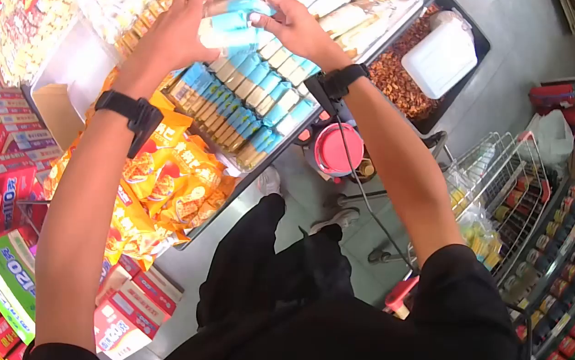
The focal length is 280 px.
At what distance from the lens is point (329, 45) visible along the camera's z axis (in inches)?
14.00

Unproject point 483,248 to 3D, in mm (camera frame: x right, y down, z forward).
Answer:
(669, 251, 780)

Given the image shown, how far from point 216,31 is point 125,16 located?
299 mm

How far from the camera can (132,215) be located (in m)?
0.357

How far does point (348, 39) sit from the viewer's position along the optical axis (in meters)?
0.534

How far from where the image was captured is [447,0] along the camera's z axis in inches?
35.15

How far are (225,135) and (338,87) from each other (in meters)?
0.281

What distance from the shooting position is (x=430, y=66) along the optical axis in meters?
0.883

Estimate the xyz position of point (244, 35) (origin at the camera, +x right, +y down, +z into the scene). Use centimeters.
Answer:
(-5.7, -19.2, 34.1)

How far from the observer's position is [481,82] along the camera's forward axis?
1.546 metres

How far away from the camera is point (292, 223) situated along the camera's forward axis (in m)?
1.514

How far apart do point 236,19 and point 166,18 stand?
0.100 m

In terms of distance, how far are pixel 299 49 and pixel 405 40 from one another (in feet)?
2.825

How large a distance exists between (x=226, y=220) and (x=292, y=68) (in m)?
1.089

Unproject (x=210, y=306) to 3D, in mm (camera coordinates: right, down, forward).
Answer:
(-135, 231, 462)

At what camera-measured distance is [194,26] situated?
0.950 ft

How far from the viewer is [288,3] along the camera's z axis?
0.330 metres

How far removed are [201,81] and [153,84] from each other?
0.275 metres
